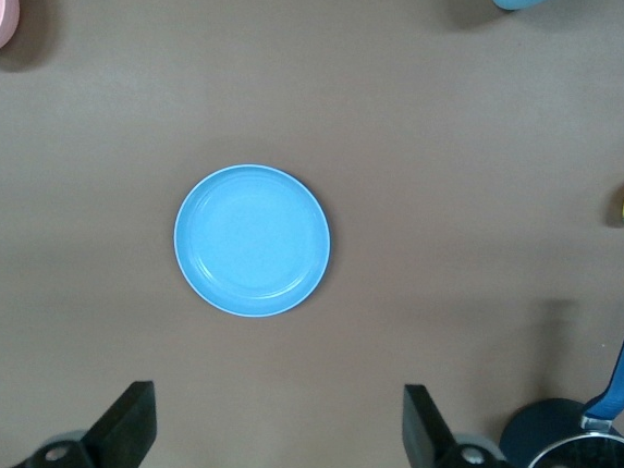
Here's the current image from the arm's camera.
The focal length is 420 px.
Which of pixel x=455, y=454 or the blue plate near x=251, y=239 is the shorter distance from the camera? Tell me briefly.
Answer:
Pixel x=455, y=454, it seems.
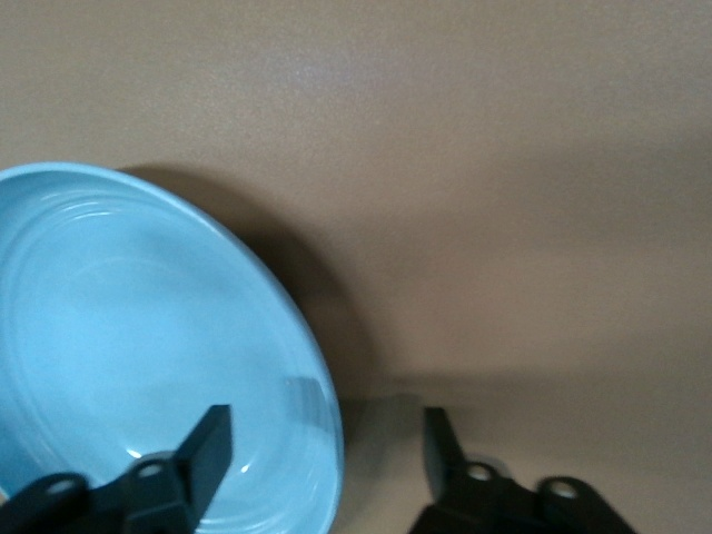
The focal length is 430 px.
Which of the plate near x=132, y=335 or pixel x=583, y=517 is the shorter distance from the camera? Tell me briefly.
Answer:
Pixel x=583, y=517, it seems.
